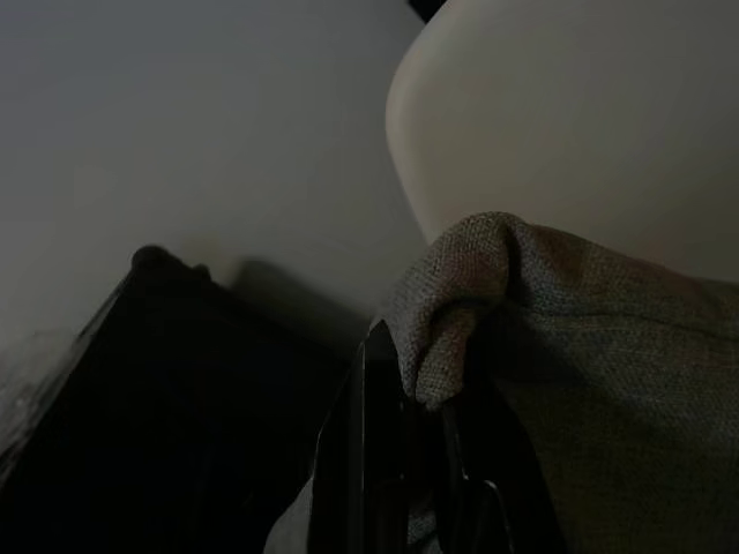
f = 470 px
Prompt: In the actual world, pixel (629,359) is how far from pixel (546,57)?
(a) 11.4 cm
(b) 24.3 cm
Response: b

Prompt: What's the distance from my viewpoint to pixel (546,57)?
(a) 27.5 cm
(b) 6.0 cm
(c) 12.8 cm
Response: a

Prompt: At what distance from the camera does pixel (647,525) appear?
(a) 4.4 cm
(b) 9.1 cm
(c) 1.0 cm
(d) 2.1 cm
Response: b

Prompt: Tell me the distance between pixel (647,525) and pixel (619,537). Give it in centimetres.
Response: 0.6 cm.

